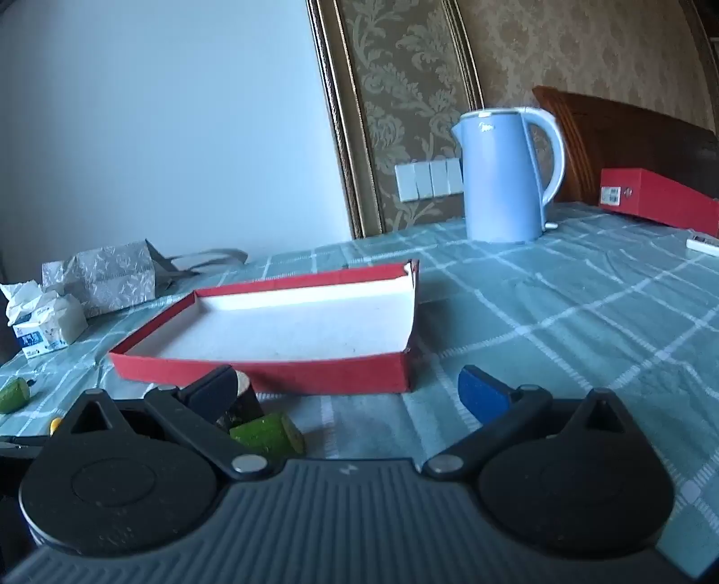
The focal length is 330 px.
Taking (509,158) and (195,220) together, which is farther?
(195,220)

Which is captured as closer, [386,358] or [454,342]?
[386,358]

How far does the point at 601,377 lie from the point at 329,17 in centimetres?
87.6

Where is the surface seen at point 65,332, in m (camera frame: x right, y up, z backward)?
(-0.483, -0.080, -0.421)

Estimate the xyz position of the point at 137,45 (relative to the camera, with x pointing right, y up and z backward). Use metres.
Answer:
(-0.585, 0.675, -0.614)

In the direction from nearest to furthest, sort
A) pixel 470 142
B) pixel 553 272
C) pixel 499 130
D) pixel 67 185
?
1. pixel 553 272
2. pixel 499 130
3. pixel 470 142
4. pixel 67 185

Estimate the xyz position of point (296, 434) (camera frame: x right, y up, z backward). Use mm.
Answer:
(-31, -91, -191)

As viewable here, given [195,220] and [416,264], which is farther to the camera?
[195,220]

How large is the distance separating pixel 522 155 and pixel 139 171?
898mm

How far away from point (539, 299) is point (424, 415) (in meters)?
0.202

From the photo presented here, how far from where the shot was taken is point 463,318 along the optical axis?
0.316 metres

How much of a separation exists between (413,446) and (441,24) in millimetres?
957

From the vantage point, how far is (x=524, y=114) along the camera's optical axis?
0.461 m

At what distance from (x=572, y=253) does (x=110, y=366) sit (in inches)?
25.88

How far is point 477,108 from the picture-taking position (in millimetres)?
741

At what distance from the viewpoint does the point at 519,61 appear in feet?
2.503

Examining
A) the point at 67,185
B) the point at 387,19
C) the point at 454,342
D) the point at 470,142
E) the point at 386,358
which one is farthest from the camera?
the point at 67,185

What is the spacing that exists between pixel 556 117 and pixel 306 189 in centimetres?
76.0

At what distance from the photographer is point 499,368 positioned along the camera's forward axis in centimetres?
23.2

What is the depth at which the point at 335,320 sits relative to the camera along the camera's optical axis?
1.169 feet

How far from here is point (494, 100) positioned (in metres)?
0.792

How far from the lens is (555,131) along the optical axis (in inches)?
17.37

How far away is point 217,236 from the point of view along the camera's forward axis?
81.6 cm
